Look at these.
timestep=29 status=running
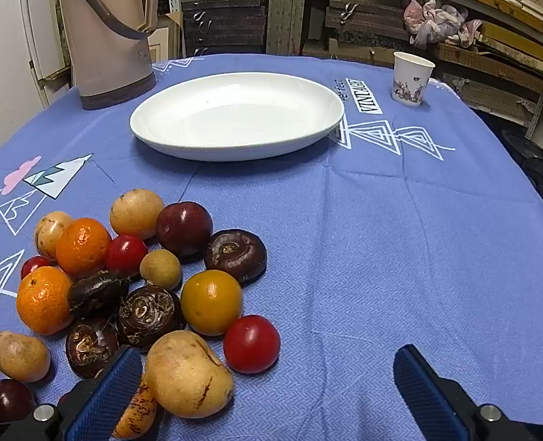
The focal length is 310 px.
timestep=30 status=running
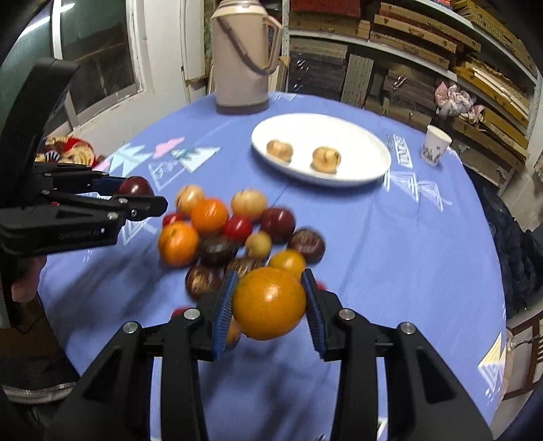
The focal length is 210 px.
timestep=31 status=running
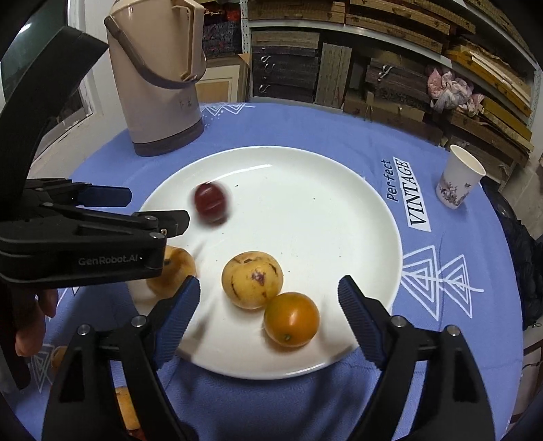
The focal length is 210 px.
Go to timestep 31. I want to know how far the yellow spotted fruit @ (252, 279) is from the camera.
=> 13.5 cm
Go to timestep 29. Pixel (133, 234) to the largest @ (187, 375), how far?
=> 12.4 cm
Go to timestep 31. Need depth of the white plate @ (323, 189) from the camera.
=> 24.7 cm
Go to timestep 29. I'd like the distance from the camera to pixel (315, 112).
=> 38.3 cm
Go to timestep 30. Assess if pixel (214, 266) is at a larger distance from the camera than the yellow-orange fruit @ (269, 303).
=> yes
